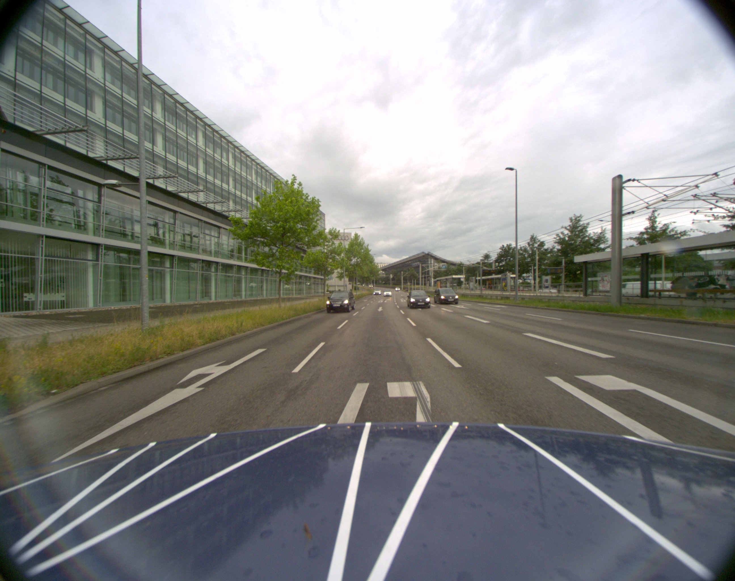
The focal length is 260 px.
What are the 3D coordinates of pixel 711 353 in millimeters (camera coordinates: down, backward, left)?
(1347, -5760, -7634)

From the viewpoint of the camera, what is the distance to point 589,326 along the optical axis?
9.92 m

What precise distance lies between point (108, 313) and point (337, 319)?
43.9ft

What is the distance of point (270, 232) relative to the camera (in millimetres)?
16909

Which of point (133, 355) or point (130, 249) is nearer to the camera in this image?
point (133, 355)

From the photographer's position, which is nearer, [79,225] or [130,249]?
[130,249]

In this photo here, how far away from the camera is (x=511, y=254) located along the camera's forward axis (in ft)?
227

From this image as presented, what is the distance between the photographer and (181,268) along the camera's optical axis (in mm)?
23345

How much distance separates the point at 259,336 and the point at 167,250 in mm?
16537

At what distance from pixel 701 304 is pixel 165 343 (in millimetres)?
19856

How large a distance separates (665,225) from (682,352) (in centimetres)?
4281

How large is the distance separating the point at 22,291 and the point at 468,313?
2874 cm

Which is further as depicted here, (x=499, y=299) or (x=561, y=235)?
(x=561, y=235)

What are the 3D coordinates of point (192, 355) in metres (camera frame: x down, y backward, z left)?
(1.69, -6.99, 4.78)

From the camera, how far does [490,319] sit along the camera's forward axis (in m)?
13.3

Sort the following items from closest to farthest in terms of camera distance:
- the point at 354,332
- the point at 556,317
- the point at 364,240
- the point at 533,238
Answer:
1. the point at 354,332
2. the point at 556,317
3. the point at 364,240
4. the point at 533,238

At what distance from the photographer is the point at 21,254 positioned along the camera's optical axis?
14.3 metres

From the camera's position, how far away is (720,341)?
6.84 m

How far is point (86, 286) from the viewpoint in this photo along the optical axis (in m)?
15.9

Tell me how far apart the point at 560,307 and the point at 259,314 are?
59.6 feet

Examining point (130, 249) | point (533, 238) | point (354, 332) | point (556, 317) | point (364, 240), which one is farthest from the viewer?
point (533, 238)

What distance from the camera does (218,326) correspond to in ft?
34.2

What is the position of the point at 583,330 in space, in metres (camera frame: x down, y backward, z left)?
(1.31, -9.18, -7.63)
